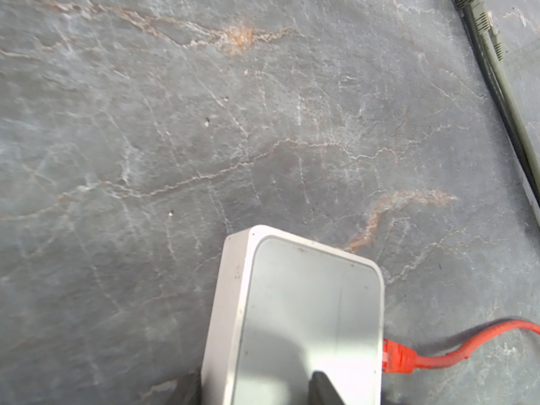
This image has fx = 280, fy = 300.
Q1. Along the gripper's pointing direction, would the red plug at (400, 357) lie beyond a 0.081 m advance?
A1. No

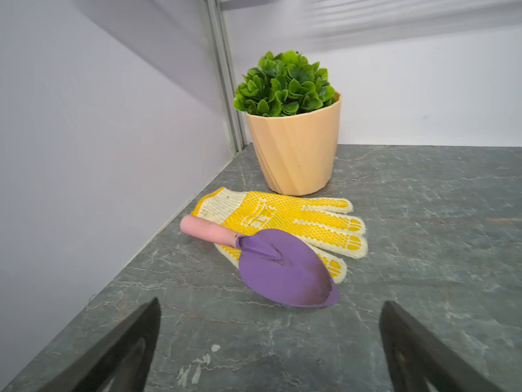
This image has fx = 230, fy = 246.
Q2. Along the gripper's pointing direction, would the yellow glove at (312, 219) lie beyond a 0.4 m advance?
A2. No

